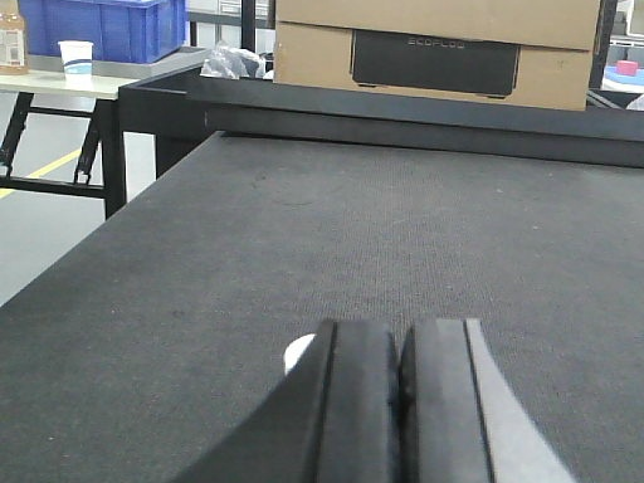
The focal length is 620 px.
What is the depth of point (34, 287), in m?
0.45
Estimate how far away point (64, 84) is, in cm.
136.9
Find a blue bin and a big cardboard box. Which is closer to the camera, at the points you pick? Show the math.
Blue bin: pixel (107, 15), depth ≈ 144.0 cm
Big cardboard box: pixel (434, 15), depth ≈ 88.4 cm
Comparison: 88.4 < 144.0
Closer: big cardboard box
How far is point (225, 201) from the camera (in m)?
0.65
